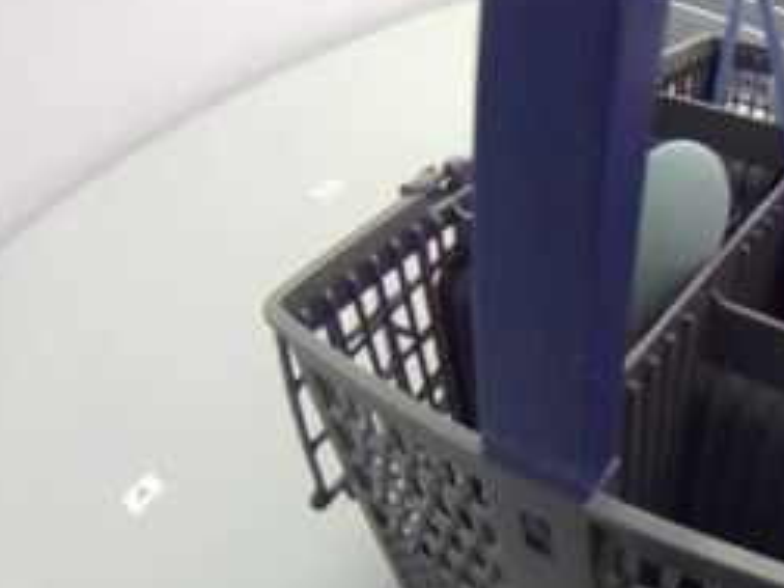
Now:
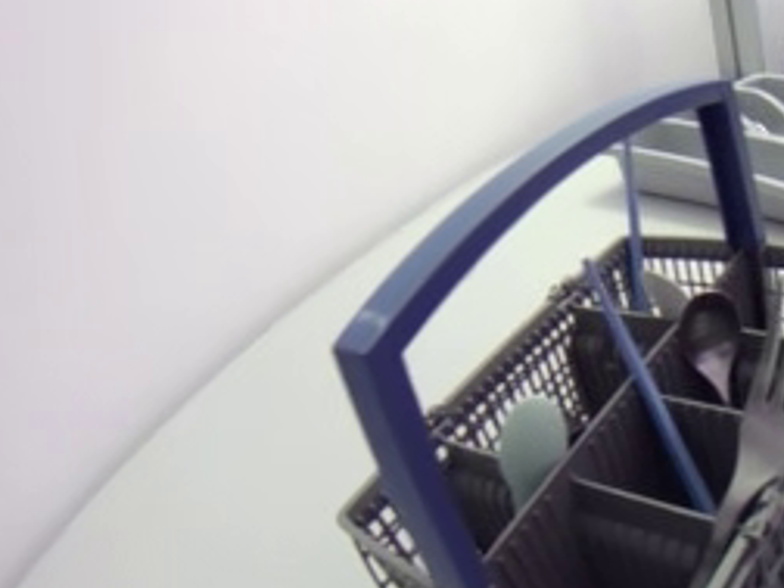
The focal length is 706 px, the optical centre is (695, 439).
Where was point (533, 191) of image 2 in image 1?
out of view
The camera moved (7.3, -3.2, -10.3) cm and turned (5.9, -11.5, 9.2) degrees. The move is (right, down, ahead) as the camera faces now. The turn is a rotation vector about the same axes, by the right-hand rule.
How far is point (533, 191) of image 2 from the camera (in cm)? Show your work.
In image 1: out of view, so can't triangulate
Depth ≈ 19.1 cm
